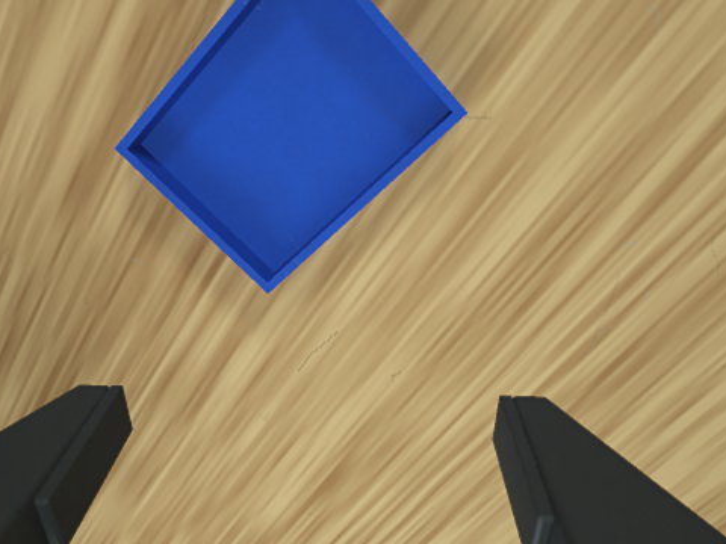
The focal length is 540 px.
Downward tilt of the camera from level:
67 degrees
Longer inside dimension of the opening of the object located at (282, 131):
0.07 m
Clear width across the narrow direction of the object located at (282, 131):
0.05 m
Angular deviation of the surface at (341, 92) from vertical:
90 degrees
